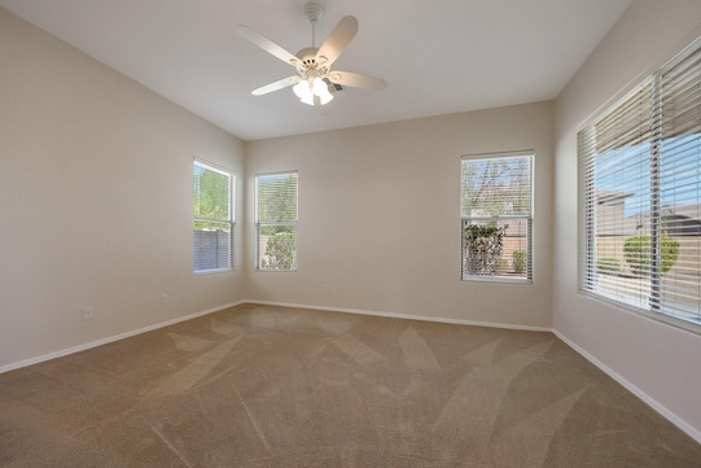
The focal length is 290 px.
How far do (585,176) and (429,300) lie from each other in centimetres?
215

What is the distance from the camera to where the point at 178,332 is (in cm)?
320

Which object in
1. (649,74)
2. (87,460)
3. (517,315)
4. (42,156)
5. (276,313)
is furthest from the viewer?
(276,313)

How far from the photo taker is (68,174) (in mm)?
2560

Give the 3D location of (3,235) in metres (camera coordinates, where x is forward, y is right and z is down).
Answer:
(2.16, -2.67, 0.02)

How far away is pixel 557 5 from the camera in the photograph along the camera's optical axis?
2.16 meters

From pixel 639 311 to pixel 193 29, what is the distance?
3986 millimetres

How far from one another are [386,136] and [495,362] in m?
3.11

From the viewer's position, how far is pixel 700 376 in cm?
149

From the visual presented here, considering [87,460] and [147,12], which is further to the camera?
[147,12]

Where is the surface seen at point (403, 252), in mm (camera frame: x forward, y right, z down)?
(4000, 736, 269)

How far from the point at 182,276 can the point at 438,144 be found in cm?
383

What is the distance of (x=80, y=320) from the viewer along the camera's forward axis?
2.62 meters

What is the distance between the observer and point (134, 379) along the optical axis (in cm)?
208

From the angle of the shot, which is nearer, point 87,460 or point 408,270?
point 87,460

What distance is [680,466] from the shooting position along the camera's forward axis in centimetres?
132

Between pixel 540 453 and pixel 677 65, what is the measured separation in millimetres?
2392

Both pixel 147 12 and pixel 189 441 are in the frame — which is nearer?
pixel 189 441

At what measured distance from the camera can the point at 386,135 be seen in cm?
416

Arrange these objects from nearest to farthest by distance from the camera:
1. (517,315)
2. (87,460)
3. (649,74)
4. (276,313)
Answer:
1. (87,460)
2. (649,74)
3. (517,315)
4. (276,313)

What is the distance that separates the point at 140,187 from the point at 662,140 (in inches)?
179

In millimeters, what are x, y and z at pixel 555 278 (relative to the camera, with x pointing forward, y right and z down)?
(3347, 2384, 527)

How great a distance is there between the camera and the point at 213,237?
4318mm
